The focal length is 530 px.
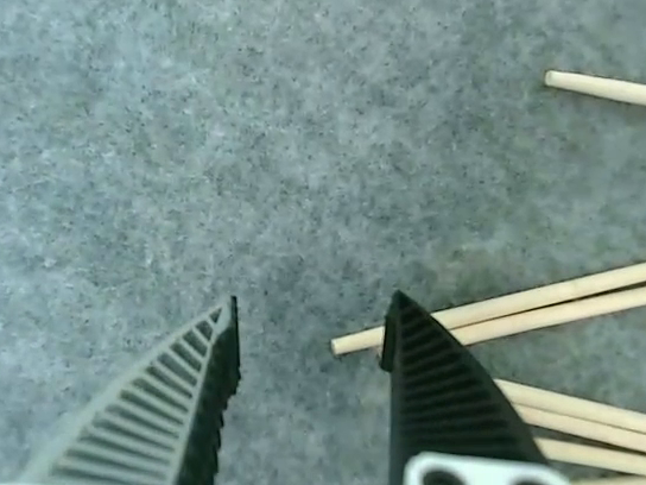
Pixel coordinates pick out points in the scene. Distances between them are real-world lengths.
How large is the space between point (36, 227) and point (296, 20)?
0.09 m

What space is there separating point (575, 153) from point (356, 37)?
0.234 feet

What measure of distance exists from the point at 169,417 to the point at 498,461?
54mm

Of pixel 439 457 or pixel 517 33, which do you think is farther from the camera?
pixel 517 33

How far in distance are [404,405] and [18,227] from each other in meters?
0.11

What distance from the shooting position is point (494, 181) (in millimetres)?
155

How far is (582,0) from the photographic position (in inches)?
6.18

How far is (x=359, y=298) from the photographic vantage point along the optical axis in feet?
0.49

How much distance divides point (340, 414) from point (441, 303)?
0.04m

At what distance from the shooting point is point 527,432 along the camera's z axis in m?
0.09

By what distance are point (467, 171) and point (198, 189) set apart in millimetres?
75

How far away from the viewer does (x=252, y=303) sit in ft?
0.48

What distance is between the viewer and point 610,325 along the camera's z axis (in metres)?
0.16

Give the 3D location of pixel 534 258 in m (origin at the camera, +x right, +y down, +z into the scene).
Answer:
(0.061, 0.005, 0.158)

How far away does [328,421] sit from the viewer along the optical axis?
0.495ft

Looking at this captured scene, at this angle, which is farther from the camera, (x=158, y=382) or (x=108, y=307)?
(x=108, y=307)

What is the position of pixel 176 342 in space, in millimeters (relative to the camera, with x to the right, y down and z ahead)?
(-31, 21, 111)

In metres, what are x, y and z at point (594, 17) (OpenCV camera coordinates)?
(0.078, -0.064, 0.158)

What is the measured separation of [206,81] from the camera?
14.3cm

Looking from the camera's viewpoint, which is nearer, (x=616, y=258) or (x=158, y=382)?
(x=158, y=382)

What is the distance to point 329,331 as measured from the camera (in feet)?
0.49
